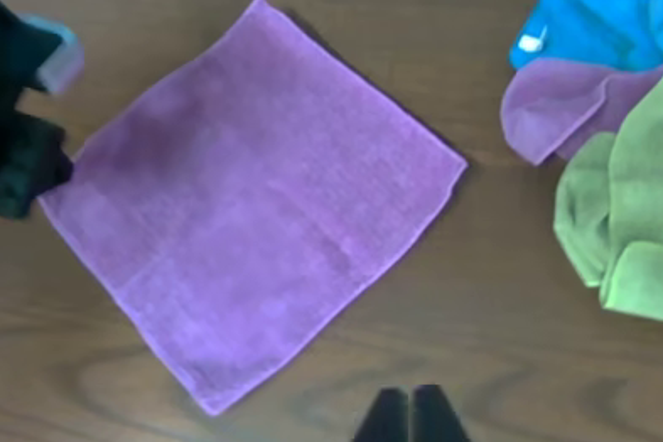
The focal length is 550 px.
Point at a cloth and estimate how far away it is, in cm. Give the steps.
Location: (260, 188)
Edges: (123, 309), (370, 87)
Span in the image = sqrt((370 - 123)**2 + (309 - 87)**2) = 332 px
Actual span ~ 30.1 cm
Distance from the camera = focal length * actual span / span in the image = 550 * 30.1 / 332 = 49.9 cm
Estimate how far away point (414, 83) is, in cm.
54.3
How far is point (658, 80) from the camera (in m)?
0.446
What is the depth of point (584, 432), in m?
0.415
